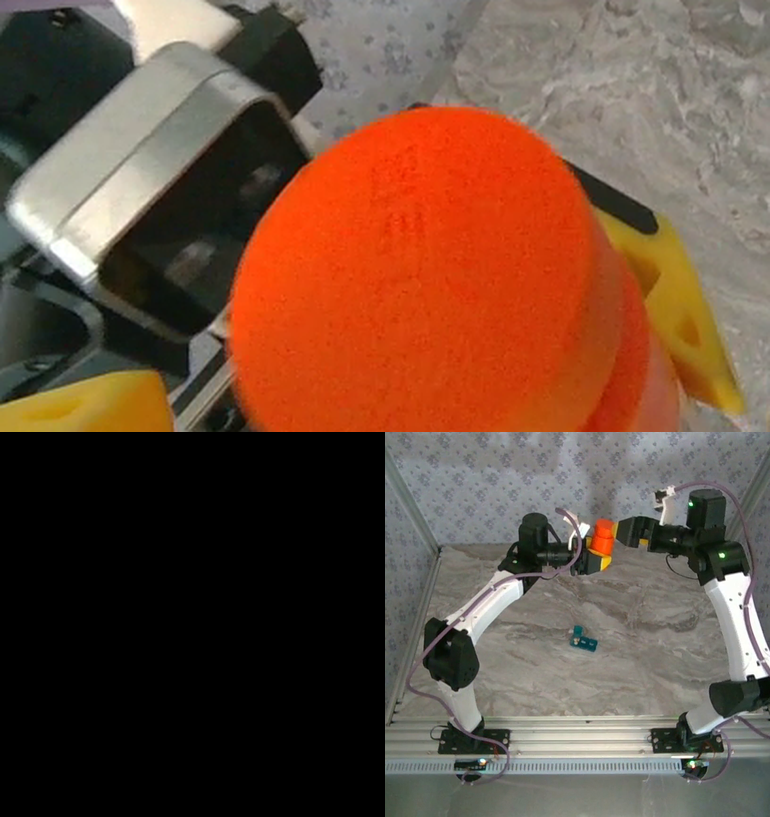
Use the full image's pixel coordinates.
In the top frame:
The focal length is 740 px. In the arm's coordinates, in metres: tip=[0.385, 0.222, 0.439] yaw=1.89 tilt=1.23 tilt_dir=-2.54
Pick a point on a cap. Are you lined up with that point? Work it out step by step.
Cap: pixel (414, 301)
Going straight down, the gripper lands at: (470, 400)
Error right in the image ≈ 0.007 m, after correcting for the viewing angle (in raw pixels, the point is left of the landing spot)
Error up in the image ≈ 0.005 m
Image right, in the arm's axes = (cos(yaw), sin(yaw)) = (cos(1.89), sin(1.89)) = (-0.314, 0.949)
Image up, in the arm's axes = (-sin(yaw), cos(yaw)) = (-0.949, -0.314)
Move = error right × image right + error up × image up = 0.007 × (-0.314, 0.949) + 0.005 × (-0.949, -0.314) = (-0.007, 0.005) m
Target = tip + move = (0.385, 0.222) + (-0.007, 0.005) = (0.378, 0.227) m
Length of the move = √((-0.007)² + 0.005²) = 0.009 m
Lined up (within 0.02 m)? 0.009 < 0.02, so yes
